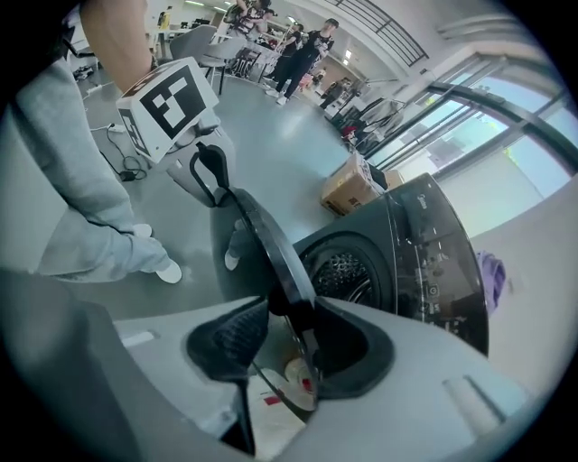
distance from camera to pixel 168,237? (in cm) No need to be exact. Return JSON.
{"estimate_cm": 58}
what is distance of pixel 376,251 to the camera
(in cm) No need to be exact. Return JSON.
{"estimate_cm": 27}
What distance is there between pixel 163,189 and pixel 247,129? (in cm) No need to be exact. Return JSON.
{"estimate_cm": 101}
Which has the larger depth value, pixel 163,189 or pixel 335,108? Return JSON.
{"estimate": "pixel 335,108"}
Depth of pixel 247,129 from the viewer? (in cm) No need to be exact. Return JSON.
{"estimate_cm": 117}
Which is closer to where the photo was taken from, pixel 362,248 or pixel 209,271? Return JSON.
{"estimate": "pixel 362,248"}
